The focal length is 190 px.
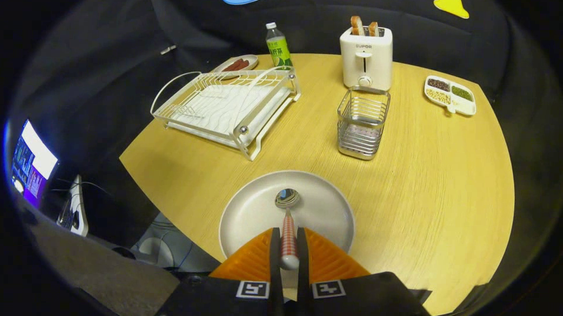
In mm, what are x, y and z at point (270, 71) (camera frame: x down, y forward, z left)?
(-245, 431, 30)

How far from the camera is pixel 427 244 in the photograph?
180 mm

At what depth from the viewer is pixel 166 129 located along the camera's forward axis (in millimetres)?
551

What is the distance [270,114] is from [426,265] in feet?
1.430

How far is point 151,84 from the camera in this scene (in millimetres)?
825

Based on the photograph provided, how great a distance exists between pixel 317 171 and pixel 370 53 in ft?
1.014

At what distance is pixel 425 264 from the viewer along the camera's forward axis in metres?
0.162

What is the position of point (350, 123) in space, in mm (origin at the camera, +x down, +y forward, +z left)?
(-61, 281, -106)

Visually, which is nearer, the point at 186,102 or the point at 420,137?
the point at 420,137

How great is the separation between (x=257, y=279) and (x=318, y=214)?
0.194 metres

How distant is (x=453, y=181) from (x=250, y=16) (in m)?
0.995

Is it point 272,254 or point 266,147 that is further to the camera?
point 266,147

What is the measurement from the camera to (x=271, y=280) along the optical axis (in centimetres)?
7.5

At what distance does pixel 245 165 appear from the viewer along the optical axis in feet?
1.202

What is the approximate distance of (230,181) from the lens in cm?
35.0

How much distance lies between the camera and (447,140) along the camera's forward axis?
0.873ft

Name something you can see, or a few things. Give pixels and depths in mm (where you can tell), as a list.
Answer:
- red-and-white patterned handle [287,229]
- white divided tray [450,94]
- pale wooden table [439,182]: 229 mm
- square metal wire basket [362,123]
- white toaster [366,56]: 317 mm
- white wire dish rack [227,103]
